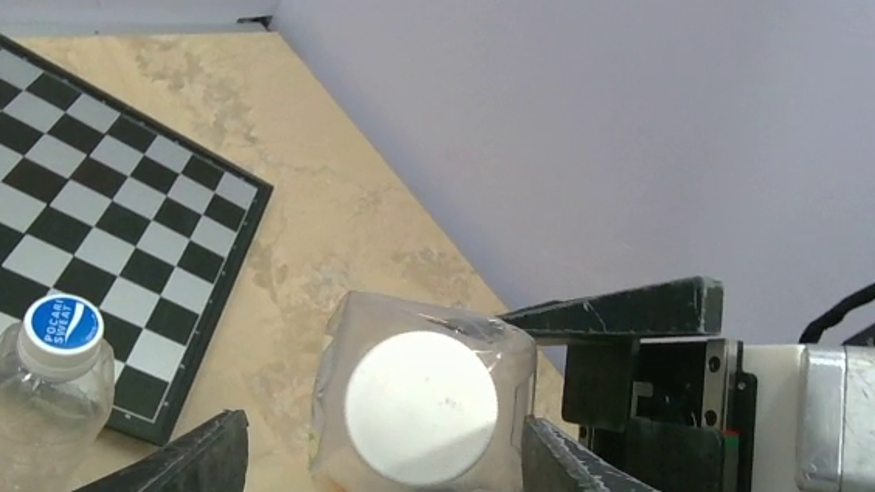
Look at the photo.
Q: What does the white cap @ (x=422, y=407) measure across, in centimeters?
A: 3.8
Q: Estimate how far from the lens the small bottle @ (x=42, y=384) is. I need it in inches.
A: 10.2
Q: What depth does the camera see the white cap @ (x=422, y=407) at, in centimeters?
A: 15.1
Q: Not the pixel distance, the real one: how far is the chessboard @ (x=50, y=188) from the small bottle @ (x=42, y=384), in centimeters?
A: 30.2
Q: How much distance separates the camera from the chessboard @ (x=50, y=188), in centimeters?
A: 49.1
